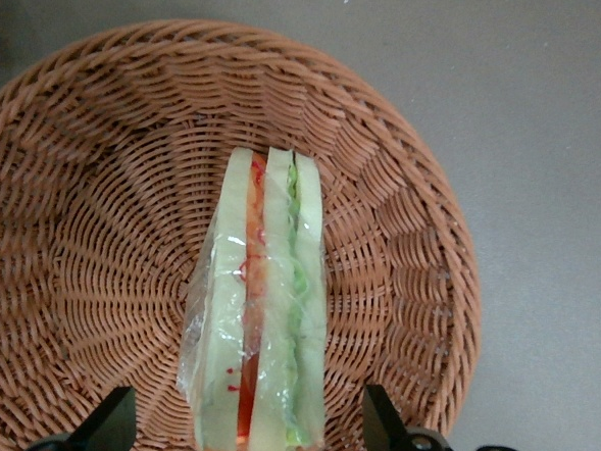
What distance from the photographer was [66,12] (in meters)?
0.246

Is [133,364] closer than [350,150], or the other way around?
[350,150]

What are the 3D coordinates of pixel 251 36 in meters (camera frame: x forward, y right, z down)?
(0.192, -0.023, -0.091)

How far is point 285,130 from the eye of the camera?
22.8cm

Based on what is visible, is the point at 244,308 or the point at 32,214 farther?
the point at 32,214

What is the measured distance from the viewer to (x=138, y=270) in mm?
249

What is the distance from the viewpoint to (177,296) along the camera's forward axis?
251 mm

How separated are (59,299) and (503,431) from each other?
30.0 centimetres

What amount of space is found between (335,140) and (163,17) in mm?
133

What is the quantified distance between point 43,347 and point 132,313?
5.7cm

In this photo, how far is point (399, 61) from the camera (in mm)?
234

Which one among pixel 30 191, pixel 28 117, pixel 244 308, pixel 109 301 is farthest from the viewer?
pixel 109 301

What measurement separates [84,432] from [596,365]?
285 mm

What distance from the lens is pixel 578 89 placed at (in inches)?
8.96

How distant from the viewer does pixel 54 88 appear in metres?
0.200

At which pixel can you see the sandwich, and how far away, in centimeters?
(264,320), 16.5 centimeters

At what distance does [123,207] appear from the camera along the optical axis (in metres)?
0.243

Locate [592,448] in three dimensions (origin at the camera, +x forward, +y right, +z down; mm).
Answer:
(253, 191, 146)
